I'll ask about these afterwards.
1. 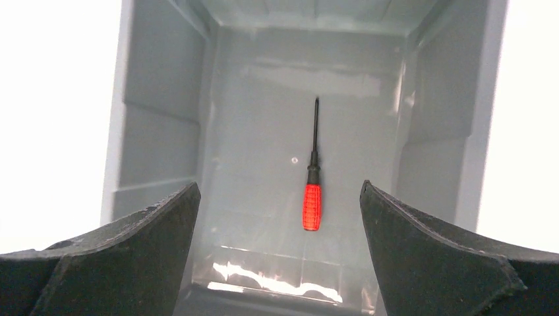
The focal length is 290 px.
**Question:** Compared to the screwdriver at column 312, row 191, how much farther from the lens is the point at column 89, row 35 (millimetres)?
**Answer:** Roughly 59mm.

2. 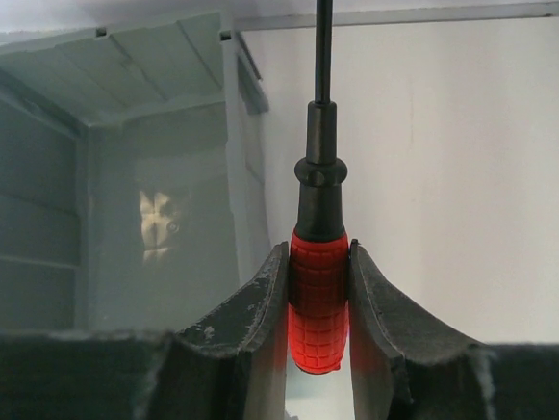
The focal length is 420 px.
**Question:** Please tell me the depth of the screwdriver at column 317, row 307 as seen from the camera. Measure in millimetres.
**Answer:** Roughly 137mm.

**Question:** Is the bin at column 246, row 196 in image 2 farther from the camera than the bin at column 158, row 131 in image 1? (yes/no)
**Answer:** Yes.

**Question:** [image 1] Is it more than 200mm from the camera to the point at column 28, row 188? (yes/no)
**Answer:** Yes.

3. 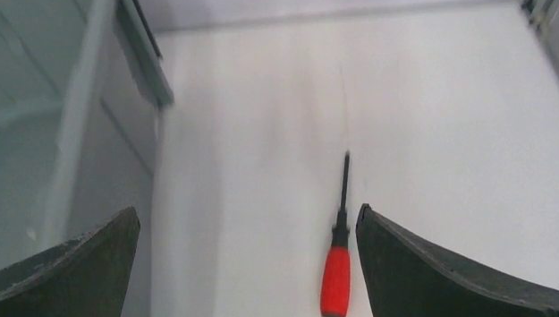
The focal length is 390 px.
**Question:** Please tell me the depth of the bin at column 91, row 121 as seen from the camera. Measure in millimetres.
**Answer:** Roughly 241mm.

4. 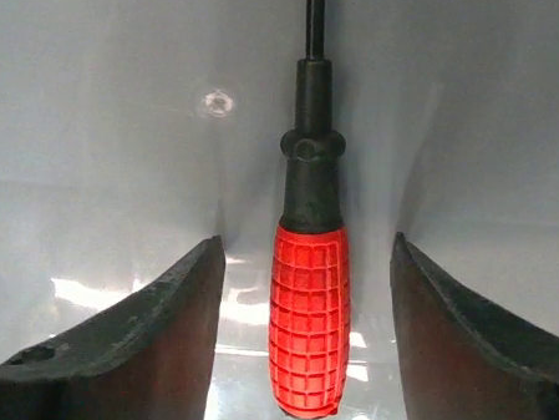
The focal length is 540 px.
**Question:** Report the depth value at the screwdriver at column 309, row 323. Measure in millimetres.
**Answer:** Roughly 141mm.

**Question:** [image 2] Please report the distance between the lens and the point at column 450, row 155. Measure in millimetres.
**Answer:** Roughly 527mm.

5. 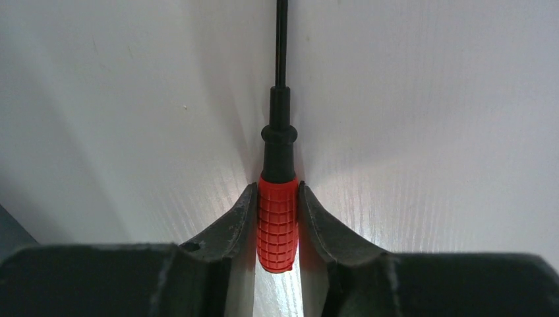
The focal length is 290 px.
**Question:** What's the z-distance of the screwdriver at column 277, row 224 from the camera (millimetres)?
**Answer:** Roughly 139mm.

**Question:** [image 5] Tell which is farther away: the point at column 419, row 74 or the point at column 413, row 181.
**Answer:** The point at column 413, row 181.

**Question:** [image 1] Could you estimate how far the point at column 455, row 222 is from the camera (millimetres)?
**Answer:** Roughly 201mm.

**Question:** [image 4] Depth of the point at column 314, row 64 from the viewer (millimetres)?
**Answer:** Roughly 130mm.

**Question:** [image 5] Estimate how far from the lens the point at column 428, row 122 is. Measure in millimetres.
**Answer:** Roughly 133mm.

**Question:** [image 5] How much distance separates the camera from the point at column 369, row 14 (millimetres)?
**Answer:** Roughly 113mm.

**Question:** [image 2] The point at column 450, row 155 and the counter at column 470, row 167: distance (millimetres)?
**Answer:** Roughly 30mm.

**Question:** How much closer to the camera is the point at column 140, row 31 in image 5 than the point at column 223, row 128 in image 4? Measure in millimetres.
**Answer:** 27mm.

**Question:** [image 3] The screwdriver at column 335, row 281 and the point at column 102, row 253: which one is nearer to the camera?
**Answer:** The point at column 102, row 253.

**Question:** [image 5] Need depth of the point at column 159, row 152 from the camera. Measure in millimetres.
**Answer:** Roughly 145mm.

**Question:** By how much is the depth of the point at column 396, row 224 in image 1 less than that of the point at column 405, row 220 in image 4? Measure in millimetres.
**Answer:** 49mm.

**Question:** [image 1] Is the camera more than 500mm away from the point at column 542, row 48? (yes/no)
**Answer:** No.

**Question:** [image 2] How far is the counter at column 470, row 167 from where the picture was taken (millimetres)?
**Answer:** Roughly 518mm.

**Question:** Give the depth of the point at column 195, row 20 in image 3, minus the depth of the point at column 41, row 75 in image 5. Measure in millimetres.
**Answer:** 417mm.

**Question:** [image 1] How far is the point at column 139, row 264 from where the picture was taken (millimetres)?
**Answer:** Roughly 86mm.

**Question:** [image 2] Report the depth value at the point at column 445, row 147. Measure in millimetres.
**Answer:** Roughly 531mm.

